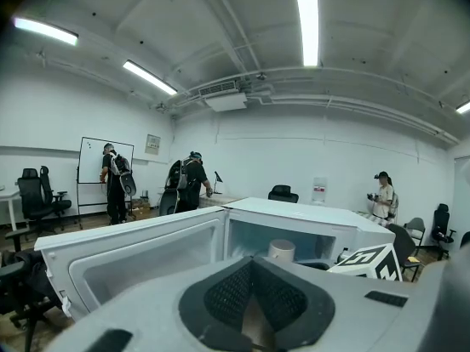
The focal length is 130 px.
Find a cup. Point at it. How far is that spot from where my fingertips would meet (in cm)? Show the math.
Where the fingertips would meet: pixel (259, 253), depth ≈ 11.0 cm
Cup: pixel (282, 251), depth ≈ 35.7 cm
Ahead = object depth - fingertip depth = 35.7 - 11.0 = 24.7 cm
Right of the fingertips ≈ 8.4 cm
Down from the fingertips ≈ 11.6 cm
Straight-line distance = √(ahead² + right² + down²) = √(24.7² + 8.4² + 11.6²) = 28.6 cm
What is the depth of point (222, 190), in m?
3.17
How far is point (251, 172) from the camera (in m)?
2.92
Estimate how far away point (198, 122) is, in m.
3.38
